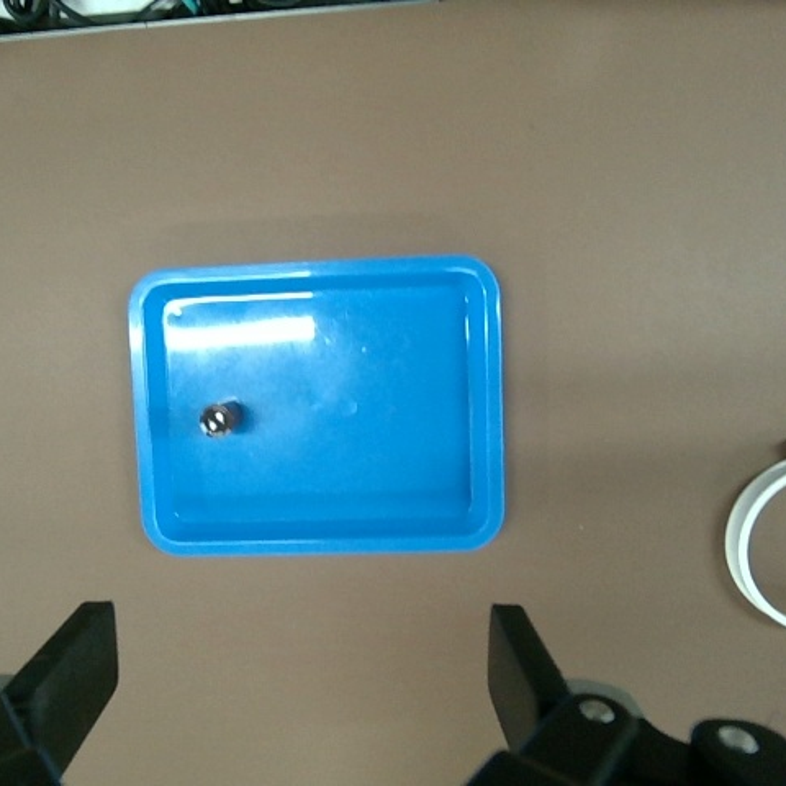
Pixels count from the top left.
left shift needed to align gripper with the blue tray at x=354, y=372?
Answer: nope
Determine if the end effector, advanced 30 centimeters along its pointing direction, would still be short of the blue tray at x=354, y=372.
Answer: yep
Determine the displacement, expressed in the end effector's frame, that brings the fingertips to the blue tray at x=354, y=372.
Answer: right 2.1 centimeters, up 5.0 centimeters, forward 43.6 centimeters
